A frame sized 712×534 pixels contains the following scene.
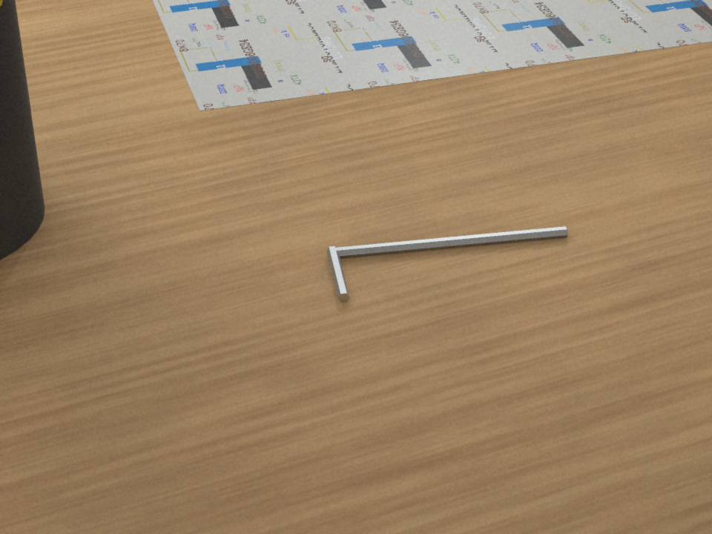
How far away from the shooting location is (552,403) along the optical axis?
1.538ft

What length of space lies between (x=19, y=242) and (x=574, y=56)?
26.4cm

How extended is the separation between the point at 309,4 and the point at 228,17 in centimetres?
4.0

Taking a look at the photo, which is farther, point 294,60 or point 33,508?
point 294,60

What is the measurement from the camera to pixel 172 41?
71.0cm

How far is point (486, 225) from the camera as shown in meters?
0.561

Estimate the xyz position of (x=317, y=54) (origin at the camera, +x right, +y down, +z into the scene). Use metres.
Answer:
(-0.017, -0.094, 0.694)

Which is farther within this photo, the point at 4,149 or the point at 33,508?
the point at 4,149

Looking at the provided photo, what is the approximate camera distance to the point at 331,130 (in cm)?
62.9

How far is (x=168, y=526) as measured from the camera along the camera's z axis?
42.5cm

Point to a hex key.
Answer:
[429, 245]

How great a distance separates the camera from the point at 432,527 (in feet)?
1.385

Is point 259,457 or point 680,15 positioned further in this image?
point 680,15

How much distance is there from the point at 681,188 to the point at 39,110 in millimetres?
264

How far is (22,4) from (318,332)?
32.4cm

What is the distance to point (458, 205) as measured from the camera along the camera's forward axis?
22.61 inches

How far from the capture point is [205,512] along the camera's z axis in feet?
1.410

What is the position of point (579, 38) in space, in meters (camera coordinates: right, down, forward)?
(0.100, -0.102, 0.702)
